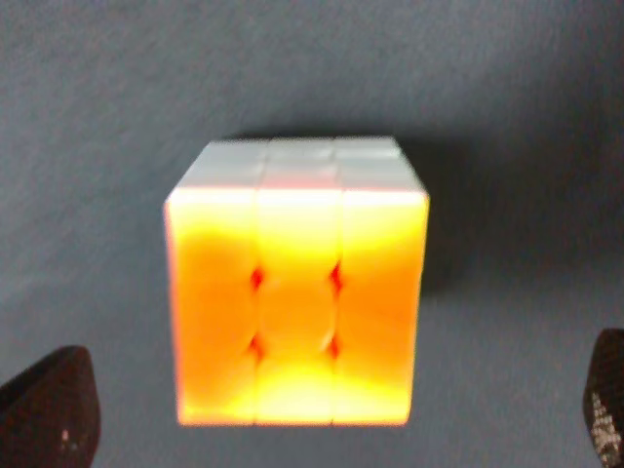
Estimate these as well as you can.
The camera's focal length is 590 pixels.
Give the 3D distance separating the spot at (x=443, y=246) and the spot at (x=108, y=194). (Unit: m) Roughly is fine. Answer: Around 0.11 m, point to point.
So how far is the spot at (x=101, y=237) from the spot at (x=343, y=146), in m? Roughly is fine. Answer: Roughly 0.09 m.
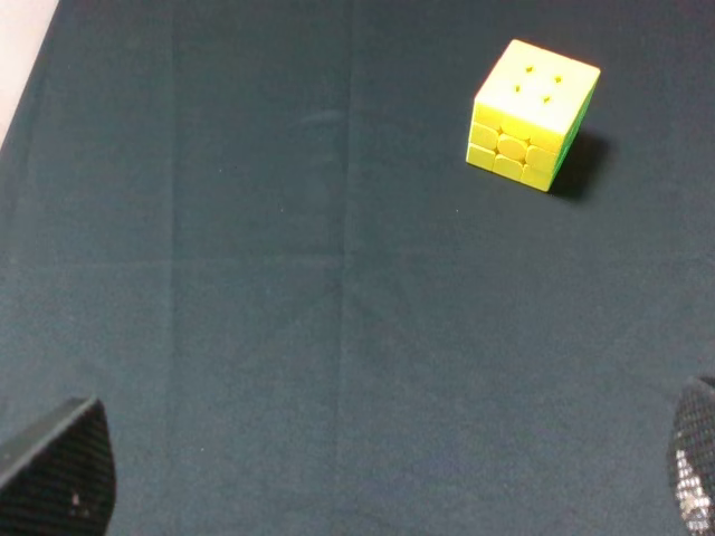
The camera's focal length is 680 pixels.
Give the 3D distance separating the spot at (x=629, y=496) and the spot at (x=59, y=221). (Unit: m) Roughly is fine. Answer: Around 0.36 m, point to point.
So how far is the spot at (x=507, y=229) from the spot at (x=316, y=32), in m? Roughly is fine. Answer: Roughly 0.22 m.
